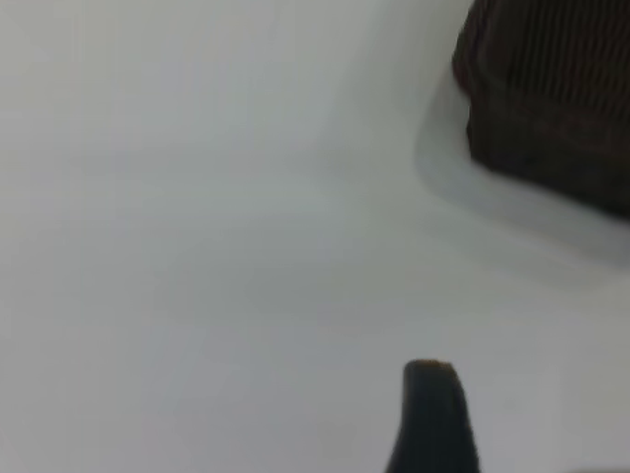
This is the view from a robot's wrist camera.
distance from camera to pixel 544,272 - 52.2 centimeters.
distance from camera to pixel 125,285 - 51.9 centimeters.
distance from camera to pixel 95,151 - 56.1 centimeters.
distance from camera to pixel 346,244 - 53.1 centimeters.
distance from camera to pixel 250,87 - 58.4 centimeters.
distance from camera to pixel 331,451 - 47.4 centimeters.
